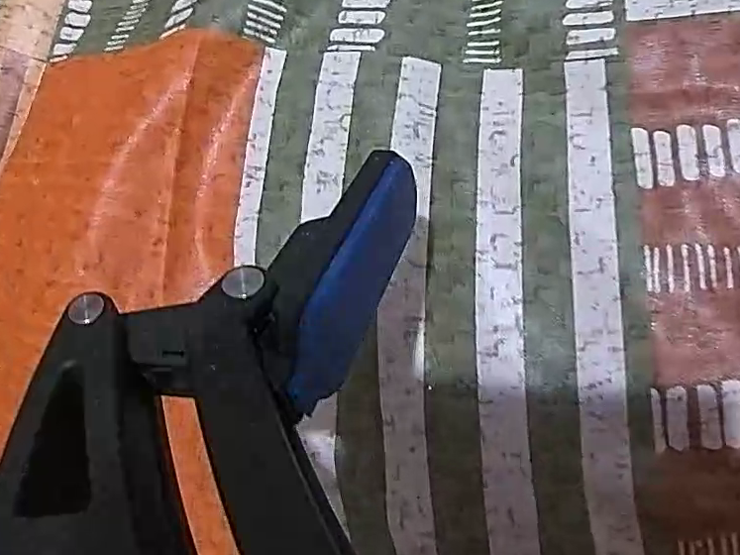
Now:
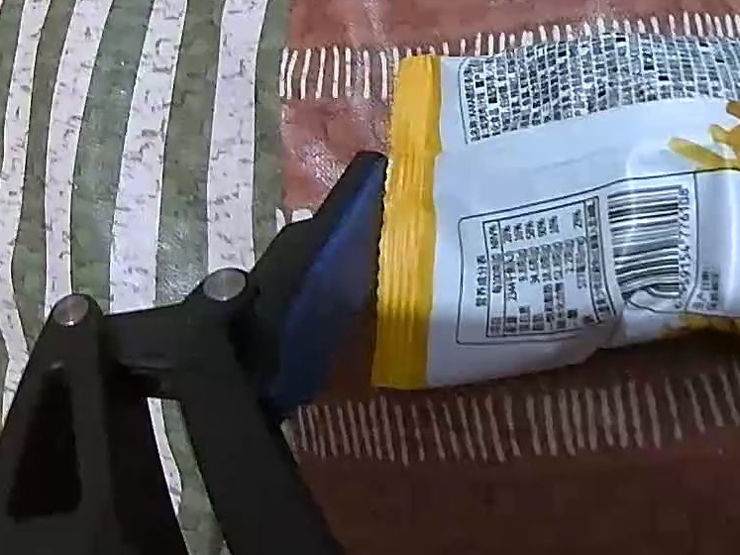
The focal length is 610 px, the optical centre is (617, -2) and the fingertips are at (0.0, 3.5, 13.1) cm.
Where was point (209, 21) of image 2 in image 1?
[552, 217]
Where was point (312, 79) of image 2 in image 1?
[678, 273]
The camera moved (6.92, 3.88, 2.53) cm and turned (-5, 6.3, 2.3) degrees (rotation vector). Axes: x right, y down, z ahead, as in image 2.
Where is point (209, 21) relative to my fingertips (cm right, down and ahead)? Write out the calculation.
In image 1: (552, 217)
Lens distortion: too large to triangulate
Depth ≈ 12.4 cm
Right of the camera ≈ -9.9 cm
Down from the camera ≈ 0.5 cm
From the fingertips = (right, down, depth) − fingertips = (-9.9, 0.5, 12.4) − (0.0, 3.5, 13.1) = (-9.9, -3.0, -0.7) cm
Between the fingers? no
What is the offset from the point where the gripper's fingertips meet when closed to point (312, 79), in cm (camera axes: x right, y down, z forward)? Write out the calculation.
In image 1: (678, 273)
Lens distortion: too large to triangulate
Depth ≈ 12.0 cm
Right of the camera ≈ -6.6 cm
Down from the camera ≈ 1.8 cm
From the fingertips = (right, down, depth) − fingertips = (-6.6, 1.8, 12.0) − (0.0, 3.5, 13.1) = (-6.6, -1.7, -1.1) cm
Between the fingers? no
